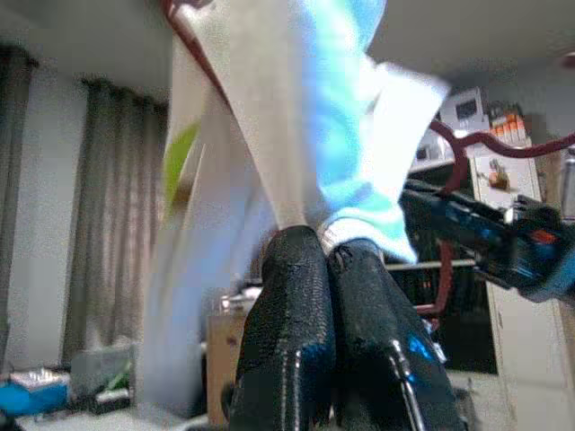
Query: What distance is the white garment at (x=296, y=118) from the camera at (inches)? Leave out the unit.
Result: 3.9
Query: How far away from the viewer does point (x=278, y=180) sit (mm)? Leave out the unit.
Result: 101
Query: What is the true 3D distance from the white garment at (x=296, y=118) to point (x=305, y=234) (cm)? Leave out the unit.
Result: 3.6
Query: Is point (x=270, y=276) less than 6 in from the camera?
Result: yes
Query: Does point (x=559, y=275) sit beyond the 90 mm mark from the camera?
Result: yes
